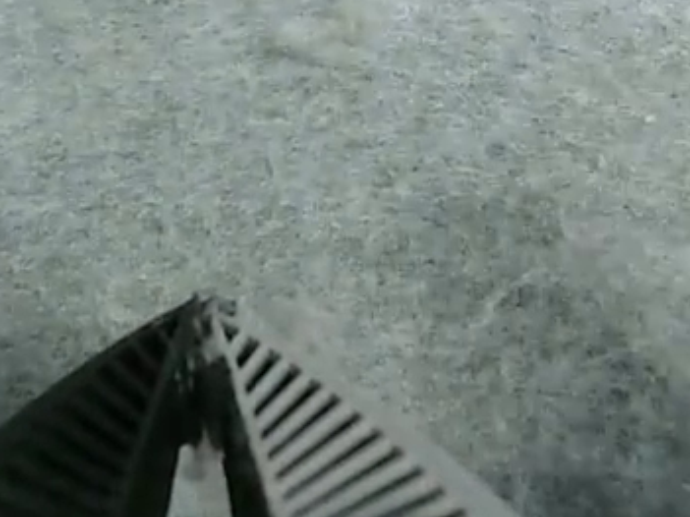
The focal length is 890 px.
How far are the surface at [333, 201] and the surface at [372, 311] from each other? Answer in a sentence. A straight line from the surface at [333, 201] to the surface at [372, 311] would be 0.039 metres long.
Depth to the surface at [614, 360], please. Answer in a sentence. Looking through the camera, the surface at [614, 360] is about 0.226 metres away.
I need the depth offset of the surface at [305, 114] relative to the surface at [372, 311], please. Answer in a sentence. With the surface at [372, 311] set to zero depth, the surface at [305, 114] sits at 0.046 metres.
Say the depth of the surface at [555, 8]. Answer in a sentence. The surface at [555, 8] has a depth from the camera of 0.320 metres.
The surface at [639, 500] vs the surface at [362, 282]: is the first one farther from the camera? No.
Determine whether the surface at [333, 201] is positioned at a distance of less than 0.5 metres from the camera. Yes.
